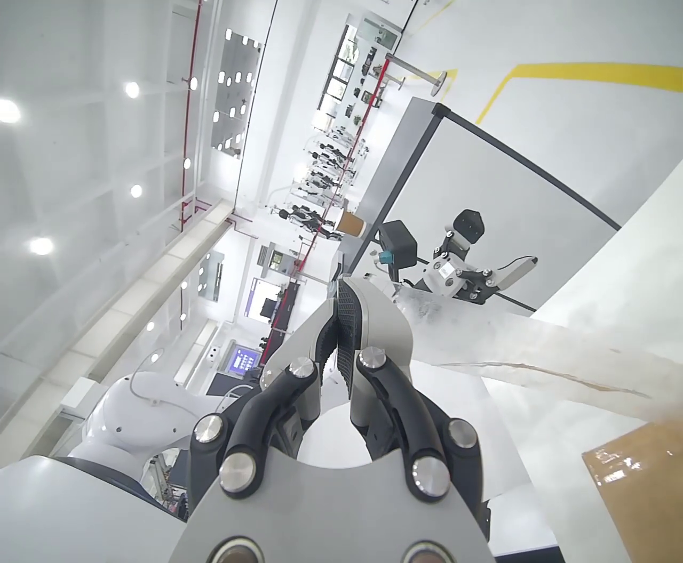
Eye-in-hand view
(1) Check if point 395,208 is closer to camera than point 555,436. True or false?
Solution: False
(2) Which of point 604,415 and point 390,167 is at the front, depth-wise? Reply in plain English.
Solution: Point 604,415.
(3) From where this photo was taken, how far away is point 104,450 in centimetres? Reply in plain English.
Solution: 30.9 centimeters from the camera.
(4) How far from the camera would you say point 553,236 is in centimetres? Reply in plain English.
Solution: The depth is 70.8 centimeters.
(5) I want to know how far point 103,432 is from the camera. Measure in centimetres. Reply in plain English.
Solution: Somewhere near 31.9 centimeters.
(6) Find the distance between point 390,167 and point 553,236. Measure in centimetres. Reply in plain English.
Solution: Roughly 50.8 centimeters in a straight line.
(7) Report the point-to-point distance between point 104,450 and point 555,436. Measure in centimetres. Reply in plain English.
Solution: Straight line: 64.3 centimeters.
